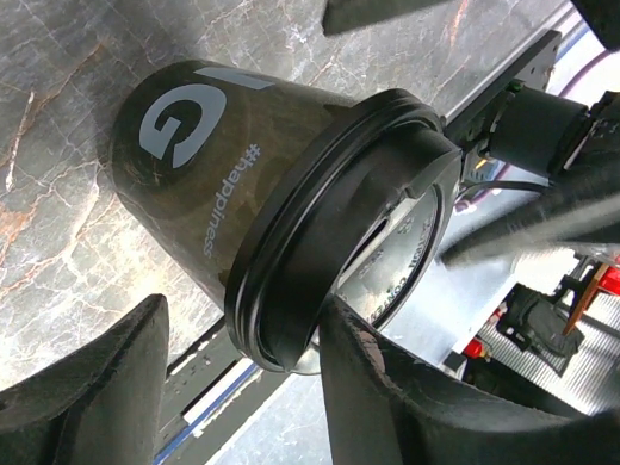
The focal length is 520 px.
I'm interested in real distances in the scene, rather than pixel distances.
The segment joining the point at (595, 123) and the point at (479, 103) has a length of 82 millimetres.
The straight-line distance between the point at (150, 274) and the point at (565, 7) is 456 millimetres.
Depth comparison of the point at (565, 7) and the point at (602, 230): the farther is the point at (565, 7).
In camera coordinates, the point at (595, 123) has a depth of 409 millimetres.
